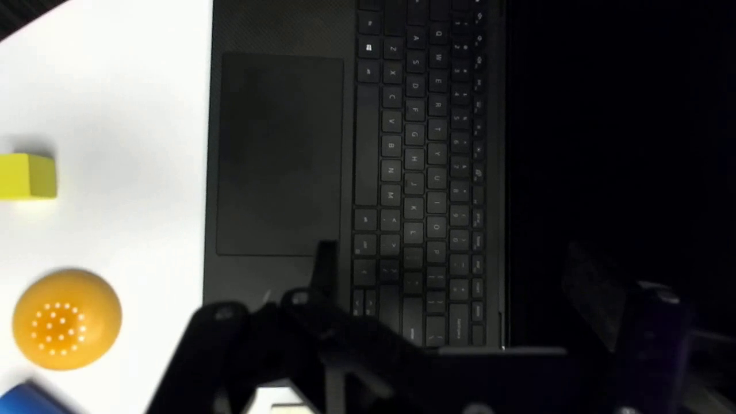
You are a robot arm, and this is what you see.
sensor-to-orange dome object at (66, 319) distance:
11 in
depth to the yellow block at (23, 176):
11 in
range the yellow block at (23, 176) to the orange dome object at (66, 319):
4 in
